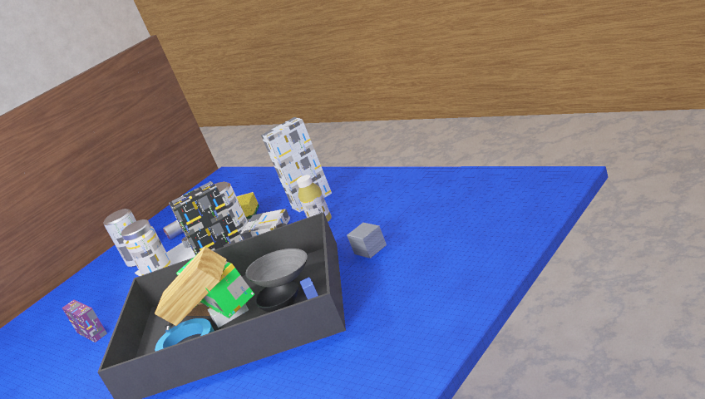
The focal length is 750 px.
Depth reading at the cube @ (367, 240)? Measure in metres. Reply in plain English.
The depth of the cube @ (367, 240) is 1.38 meters.
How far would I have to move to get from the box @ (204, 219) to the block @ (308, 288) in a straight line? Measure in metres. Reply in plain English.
The distance of the box @ (204, 219) from the block @ (308, 288) is about 0.30 meters.
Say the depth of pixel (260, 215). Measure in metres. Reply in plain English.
The camera's distance to pixel (260, 215) comes out to 1.66 meters.
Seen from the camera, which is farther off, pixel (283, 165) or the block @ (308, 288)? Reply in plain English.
Ranking pixel (283, 165) and the block @ (308, 288) by depth, the farther comes out as pixel (283, 165).
